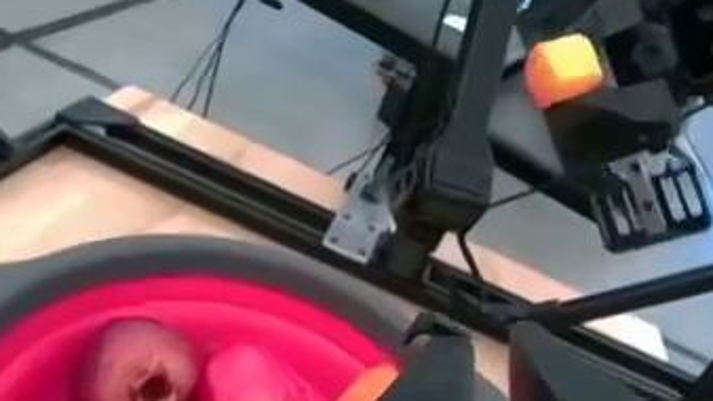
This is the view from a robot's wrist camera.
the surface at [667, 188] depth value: 333 millimetres.
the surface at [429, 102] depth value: 1011 millimetres.
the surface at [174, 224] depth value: 661 millimetres.
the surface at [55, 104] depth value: 2367 millimetres.
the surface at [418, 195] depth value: 658 millimetres.
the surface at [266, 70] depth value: 3230 millimetres.
